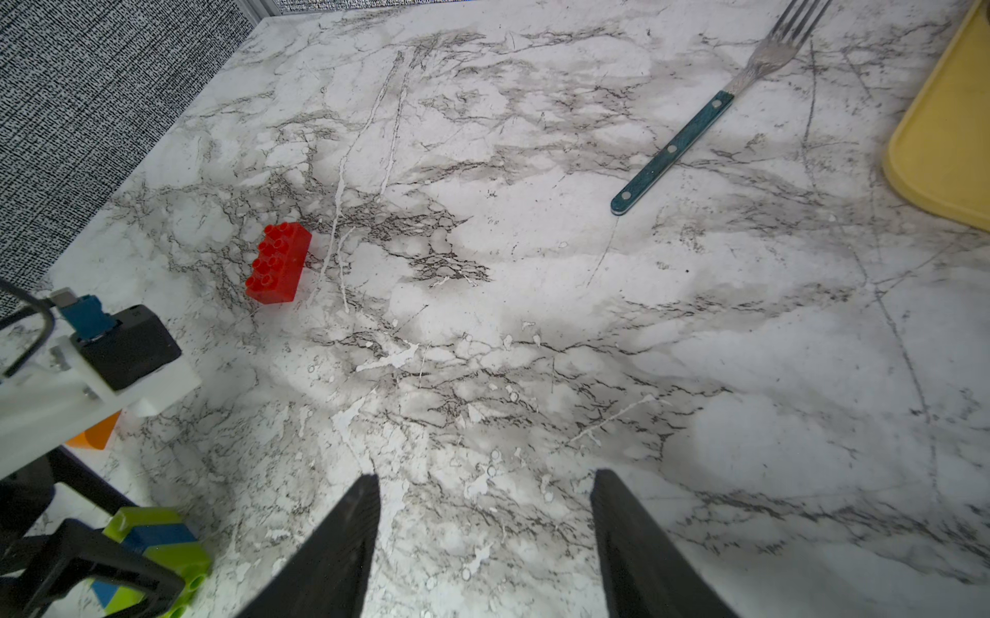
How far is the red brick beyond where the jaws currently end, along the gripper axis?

20.6 centimeters

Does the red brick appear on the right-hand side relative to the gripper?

No

